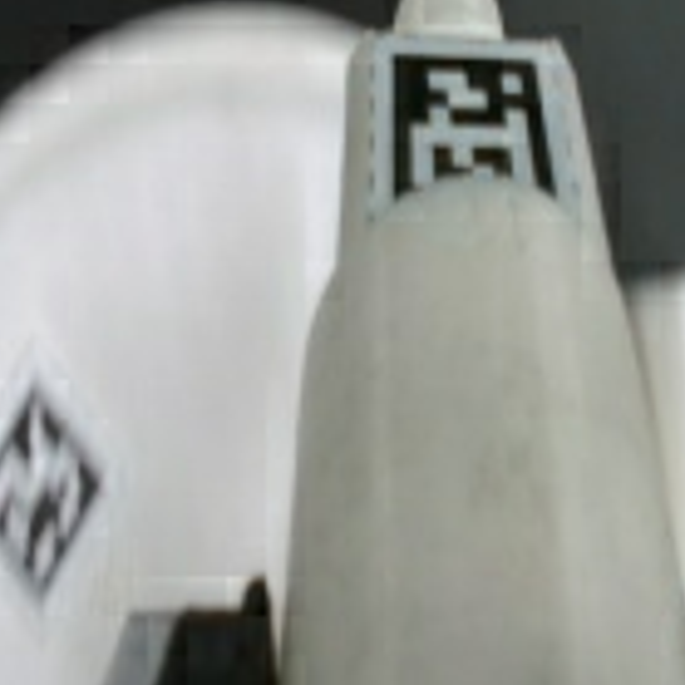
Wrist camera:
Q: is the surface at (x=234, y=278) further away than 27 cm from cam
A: no
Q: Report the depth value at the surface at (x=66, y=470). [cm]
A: 17.7 cm
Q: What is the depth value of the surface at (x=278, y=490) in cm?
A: 18.2 cm
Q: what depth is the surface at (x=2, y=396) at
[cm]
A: 17.5 cm
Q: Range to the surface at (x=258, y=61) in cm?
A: 17.3 cm
